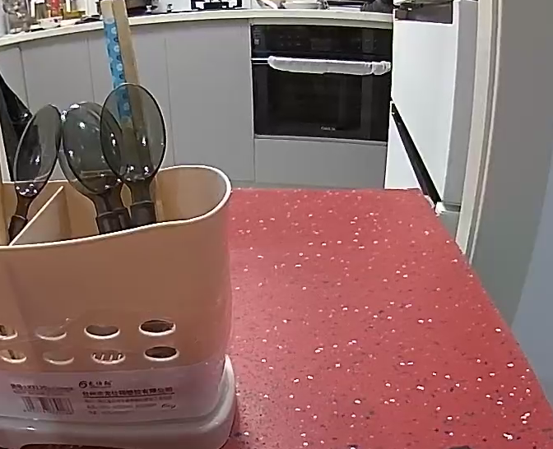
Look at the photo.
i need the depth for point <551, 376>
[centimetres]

54.6 centimetres

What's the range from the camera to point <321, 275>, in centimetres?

42.0 centimetres

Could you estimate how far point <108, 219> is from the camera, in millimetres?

242 millimetres

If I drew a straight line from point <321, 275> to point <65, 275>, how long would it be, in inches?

10.3 inches

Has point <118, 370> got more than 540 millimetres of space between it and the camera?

No

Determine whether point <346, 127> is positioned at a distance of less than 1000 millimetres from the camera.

No

